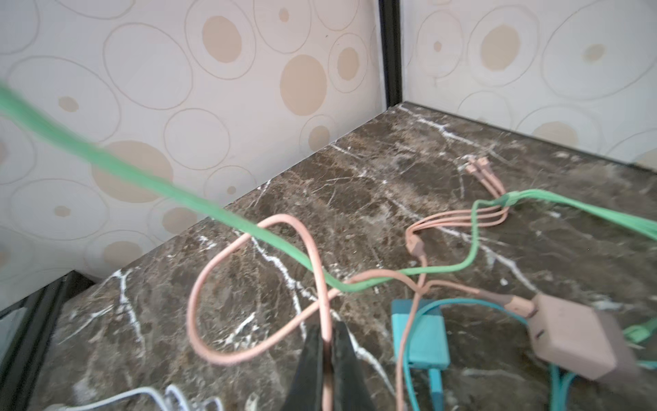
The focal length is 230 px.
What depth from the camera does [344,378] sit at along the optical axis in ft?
0.21

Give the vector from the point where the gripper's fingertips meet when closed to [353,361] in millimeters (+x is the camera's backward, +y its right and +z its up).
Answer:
(24, 9, 5)

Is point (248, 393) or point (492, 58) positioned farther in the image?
point (492, 58)

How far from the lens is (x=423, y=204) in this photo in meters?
0.31

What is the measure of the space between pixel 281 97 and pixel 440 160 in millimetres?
313

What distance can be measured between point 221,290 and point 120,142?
27.4 cm

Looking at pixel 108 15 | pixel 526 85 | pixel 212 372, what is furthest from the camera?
pixel 526 85

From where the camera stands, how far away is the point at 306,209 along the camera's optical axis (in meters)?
0.36

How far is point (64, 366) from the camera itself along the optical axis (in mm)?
279

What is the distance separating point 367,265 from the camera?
269 mm

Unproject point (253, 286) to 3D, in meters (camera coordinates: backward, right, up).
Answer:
(-0.288, -0.094, -0.098)

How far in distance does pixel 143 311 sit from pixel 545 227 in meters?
0.50

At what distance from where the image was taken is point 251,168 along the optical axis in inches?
19.22

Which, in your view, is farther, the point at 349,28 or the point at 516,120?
the point at 349,28

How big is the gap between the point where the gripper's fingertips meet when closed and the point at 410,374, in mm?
146

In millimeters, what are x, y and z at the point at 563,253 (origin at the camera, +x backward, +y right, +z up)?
(-225, 231, -47)

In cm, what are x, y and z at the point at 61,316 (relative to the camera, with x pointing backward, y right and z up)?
(-33.7, -39.5, -15.7)

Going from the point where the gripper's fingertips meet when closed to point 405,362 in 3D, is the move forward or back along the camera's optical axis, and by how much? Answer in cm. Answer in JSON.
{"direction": "forward", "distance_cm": 8.5}

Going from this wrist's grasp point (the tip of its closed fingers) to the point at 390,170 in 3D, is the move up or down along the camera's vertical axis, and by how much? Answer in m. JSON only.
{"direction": "up", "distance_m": 0.100}

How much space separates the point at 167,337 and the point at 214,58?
379mm

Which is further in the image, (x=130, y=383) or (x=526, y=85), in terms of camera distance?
(x=526, y=85)

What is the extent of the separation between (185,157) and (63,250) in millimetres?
239

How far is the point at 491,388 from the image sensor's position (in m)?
0.17

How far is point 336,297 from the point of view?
0.824ft

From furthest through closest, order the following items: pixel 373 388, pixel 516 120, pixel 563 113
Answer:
pixel 516 120, pixel 563 113, pixel 373 388

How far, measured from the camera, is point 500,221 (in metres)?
0.26

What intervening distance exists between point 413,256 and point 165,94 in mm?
424
